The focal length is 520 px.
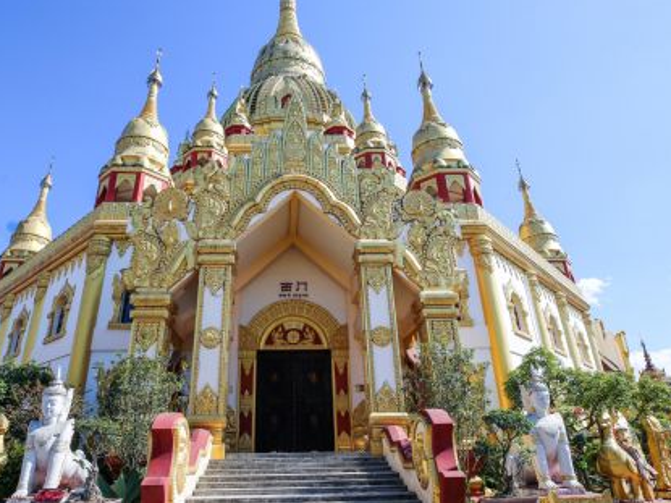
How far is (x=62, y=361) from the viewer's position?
15.8m

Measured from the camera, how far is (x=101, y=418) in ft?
32.8

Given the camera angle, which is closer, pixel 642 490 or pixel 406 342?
pixel 642 490

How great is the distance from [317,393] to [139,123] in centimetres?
1421

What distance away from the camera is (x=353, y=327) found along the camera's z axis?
572 inches

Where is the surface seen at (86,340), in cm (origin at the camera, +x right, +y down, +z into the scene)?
(-757, 269, 1553)

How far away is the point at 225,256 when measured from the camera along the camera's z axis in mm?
12064

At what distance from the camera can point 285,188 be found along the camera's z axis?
1310 cm

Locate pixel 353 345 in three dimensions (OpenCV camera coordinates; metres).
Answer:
(0.47, 2.57, 14.60)

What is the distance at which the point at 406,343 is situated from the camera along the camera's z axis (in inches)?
598

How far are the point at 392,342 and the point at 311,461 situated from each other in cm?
304

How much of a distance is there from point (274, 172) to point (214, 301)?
149 inches

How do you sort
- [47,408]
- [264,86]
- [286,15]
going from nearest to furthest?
1. [47,408]
2. [264,86]
3. [286,15]

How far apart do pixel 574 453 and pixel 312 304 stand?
7.21 m

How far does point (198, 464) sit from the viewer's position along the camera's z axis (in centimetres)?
884

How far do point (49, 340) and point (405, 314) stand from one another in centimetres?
1184

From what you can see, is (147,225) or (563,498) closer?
(563,498)

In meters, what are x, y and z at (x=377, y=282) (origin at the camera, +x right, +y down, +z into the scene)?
(0.95, 0.70, 12.23)

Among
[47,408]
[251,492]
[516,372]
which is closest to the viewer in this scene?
[47,408]

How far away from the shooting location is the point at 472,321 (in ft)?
55.9

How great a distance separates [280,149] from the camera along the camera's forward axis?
44.8 ft

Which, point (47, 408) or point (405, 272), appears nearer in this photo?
point (47, 408)

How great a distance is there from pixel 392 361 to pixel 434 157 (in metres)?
12.5
